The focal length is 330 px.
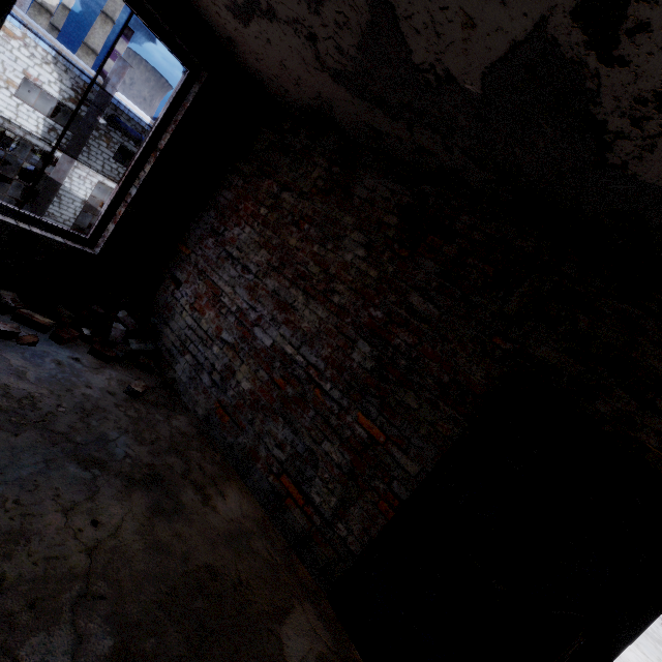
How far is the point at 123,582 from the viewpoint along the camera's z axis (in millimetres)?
1778

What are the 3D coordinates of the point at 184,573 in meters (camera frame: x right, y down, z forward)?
(-0.89, 1.48, 2.02)

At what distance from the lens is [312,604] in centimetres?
240

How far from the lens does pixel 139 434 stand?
2.74 m

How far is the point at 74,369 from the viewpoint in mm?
2924

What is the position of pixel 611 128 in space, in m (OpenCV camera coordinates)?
(1.23, -0.88, 1.44)

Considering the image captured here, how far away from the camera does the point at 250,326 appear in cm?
337

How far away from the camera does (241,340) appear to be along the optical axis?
3.38m

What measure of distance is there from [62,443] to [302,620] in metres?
2.02

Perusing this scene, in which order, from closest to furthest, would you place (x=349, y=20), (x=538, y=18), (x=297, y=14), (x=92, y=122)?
1. (x=538, y=18)
2. (x=349, y=20)
3. (x=297, y=14)
4. (x=92, y=122)

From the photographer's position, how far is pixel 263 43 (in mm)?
2754

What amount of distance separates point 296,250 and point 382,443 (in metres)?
1.97

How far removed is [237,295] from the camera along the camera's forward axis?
11.6 feet

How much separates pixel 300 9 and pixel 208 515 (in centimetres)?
351

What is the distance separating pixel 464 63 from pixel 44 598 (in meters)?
3.24

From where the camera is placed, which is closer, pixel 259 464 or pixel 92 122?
pixel 259 464

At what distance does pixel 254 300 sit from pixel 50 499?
214 cm

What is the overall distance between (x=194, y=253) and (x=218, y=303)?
80 cm

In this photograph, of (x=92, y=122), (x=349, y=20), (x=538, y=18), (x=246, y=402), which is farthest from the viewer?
(x=92, y=122)

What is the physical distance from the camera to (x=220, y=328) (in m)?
3.54

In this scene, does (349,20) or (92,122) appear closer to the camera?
(349,20)

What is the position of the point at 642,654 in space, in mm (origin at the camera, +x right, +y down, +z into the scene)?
(5355, 5550, 5684)

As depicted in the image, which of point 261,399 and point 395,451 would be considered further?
point 261,399
